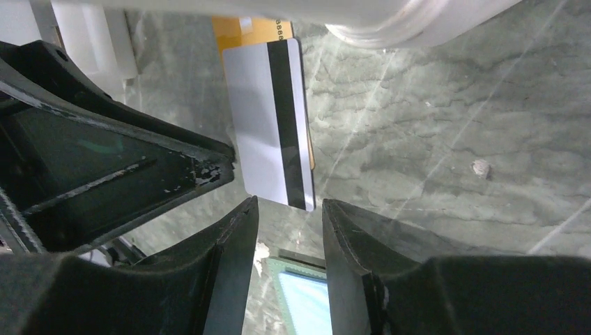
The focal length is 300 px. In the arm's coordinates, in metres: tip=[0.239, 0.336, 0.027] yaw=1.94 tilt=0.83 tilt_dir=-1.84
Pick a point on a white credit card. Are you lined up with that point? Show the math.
White credit card: pixel (261, 65)
Going straight down, the gripper lands at: (308, 193)
Offset right in the picture ≈ -0.030 m
Offset up in the picture ≈ 0.062 m
Picture right, in the arm's axes = (cos(yaw), sin(yaw)) = (cos(1.94), sin(1.94)) = (-0.361, 0.933)
Picture up, in the arm's axes = (-sin(yaw), cos(yaw)) = (-0.933, -0.361)
Move = offset right × picture right + offset up × picture up = -0.030 × (-0.361, 0.933) + 0.062 × (-0.933, -0.361) = (-0.047, -0.050) m
Goal = tip + move = (0.239, 0.336) + (-0.047, -0.050) = (0.192, 0.286) m
Distance to move = √((-0.047)² + (-0.050)²) = 0.069 m
Lined up (within 0.02 m)? 0.069 ≥ 0.02, so no
